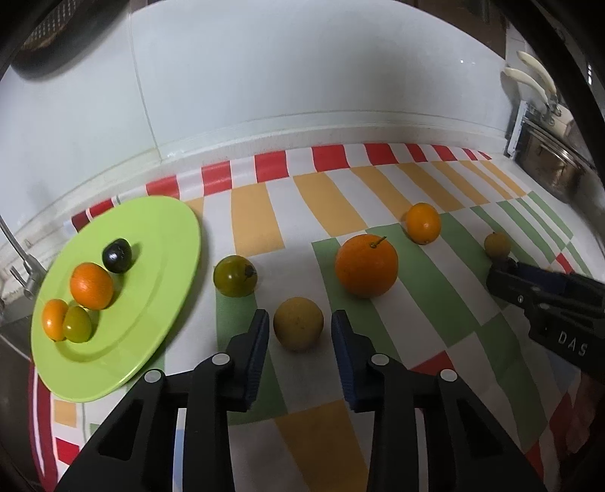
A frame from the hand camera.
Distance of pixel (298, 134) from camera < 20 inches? Yes
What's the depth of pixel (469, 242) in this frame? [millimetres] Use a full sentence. Relative to the camera, pixel (469, 242) sits at a depth of 176 millimetres.
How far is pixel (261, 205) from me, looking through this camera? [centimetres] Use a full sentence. Pixel (261, 205) has a depth from the camera of 21.8 centimetres.
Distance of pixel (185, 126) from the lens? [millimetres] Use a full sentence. Pixel (185, 126) sits 212 millimetres from the camera.
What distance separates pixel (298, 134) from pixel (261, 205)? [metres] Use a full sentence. The 3D distance between pixel (298, 134) and pixel (261, 205) comes to 0.109 metres.
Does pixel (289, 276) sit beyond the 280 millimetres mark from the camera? No
